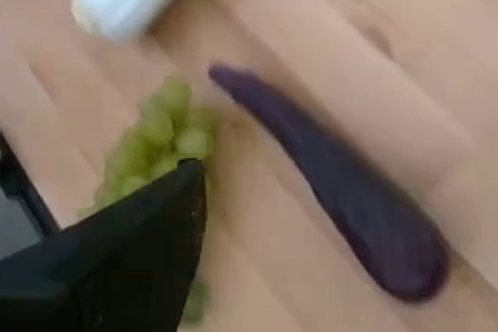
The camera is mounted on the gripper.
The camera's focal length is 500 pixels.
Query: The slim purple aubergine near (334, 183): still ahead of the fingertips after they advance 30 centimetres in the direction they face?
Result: No.
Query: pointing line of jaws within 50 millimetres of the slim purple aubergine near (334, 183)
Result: No.
